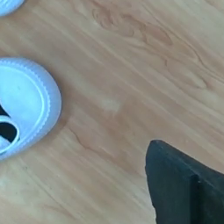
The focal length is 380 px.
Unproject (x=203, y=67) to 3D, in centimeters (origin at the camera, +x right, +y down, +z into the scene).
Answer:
(8.4, -4.3, 37.2)

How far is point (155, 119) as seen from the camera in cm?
36.9

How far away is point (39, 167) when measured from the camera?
36.4 cm

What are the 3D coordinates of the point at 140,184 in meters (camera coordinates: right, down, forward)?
(0.025, 0.068, 0.366)

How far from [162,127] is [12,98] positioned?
144mm

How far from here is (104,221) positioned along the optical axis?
36.3cm

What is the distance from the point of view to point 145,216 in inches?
14.34

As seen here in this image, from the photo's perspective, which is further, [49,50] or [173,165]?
[49,50]

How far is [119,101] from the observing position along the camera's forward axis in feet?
1.21

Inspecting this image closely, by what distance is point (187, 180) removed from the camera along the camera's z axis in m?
0.10

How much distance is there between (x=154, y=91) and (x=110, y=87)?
42 mm

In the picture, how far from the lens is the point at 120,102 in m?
0.37

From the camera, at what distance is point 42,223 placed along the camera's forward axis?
0.36 meters

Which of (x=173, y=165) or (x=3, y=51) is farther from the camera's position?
(x=3, y=51)

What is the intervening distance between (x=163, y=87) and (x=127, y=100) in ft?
0.12

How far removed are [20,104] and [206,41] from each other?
0.609 feet

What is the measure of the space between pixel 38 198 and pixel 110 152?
0.273 feet

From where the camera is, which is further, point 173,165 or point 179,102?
point 179,102

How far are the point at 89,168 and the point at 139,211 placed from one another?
6.1cm

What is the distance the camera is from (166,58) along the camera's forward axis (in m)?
0.37

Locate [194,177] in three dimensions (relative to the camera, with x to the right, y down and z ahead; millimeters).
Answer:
(21, 17, 102)
